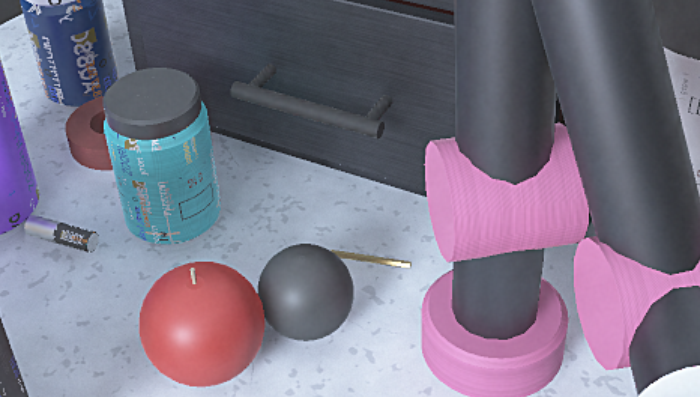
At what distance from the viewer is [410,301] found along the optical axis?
653 millimetres

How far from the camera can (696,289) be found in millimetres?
470

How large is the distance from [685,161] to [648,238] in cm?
3.7

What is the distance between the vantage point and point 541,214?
20.38 inches

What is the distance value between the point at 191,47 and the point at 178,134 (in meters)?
0.106

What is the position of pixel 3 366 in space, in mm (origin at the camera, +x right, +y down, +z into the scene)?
(-164, 80, 497)

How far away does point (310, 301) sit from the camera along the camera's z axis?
23.40 inches

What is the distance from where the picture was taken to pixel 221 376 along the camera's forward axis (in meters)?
0.582

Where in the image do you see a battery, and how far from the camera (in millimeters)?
(60, 233), 692 millimeters

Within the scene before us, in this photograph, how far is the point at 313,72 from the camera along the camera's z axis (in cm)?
68.8

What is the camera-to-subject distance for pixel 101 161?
755 mm

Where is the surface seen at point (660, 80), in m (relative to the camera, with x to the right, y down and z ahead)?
(0.130, -0.050, 0.452)

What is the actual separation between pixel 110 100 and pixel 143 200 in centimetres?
6.8

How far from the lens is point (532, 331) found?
1.922 ft
